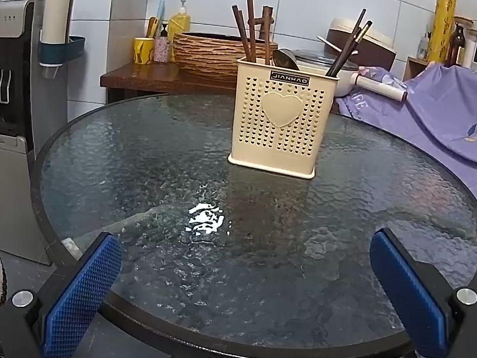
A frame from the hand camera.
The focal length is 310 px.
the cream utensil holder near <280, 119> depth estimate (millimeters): 436
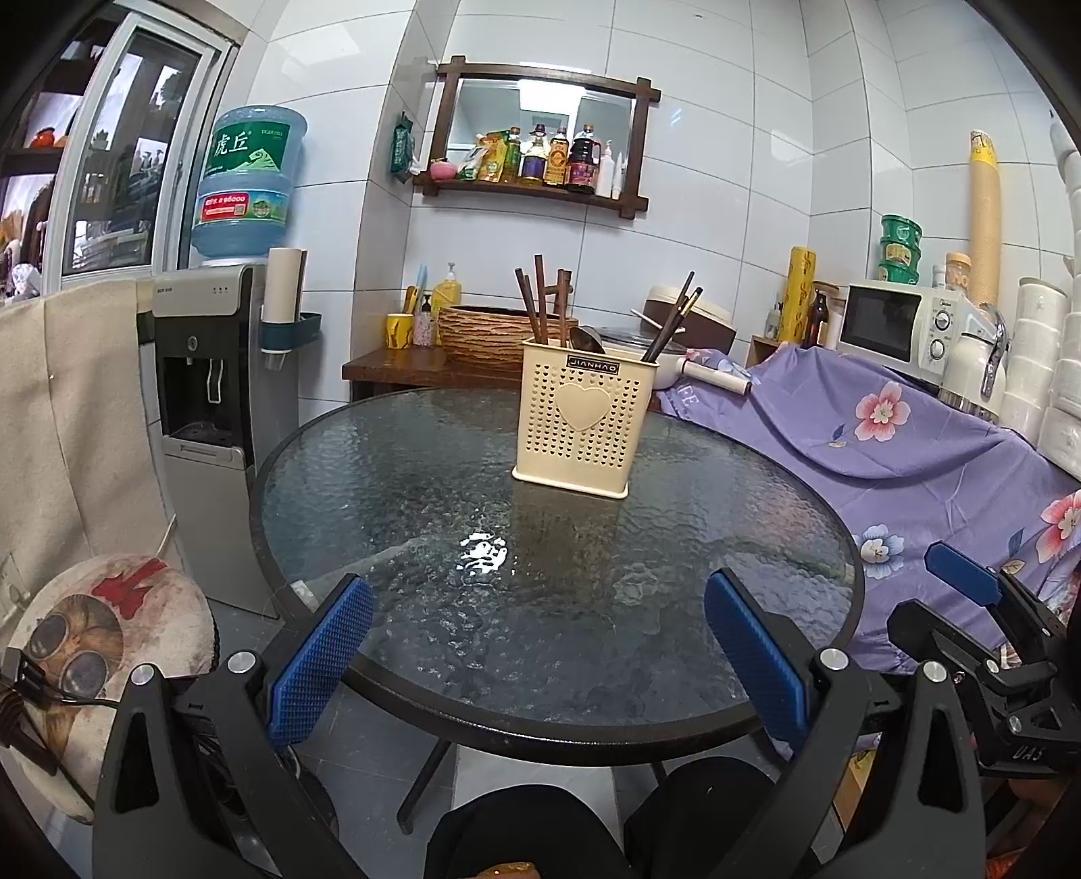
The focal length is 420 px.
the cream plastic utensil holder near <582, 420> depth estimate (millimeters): 435
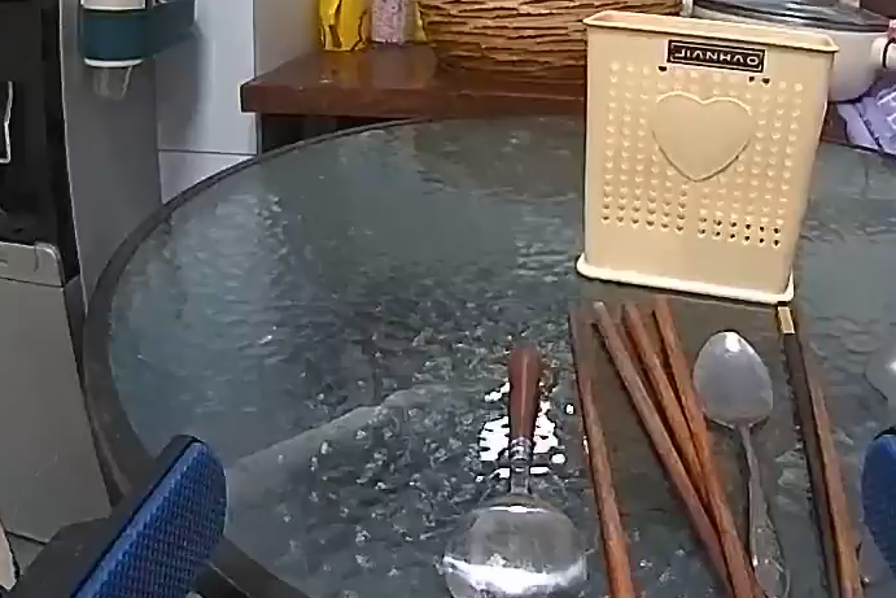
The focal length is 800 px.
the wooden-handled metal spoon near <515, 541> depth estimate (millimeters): 255
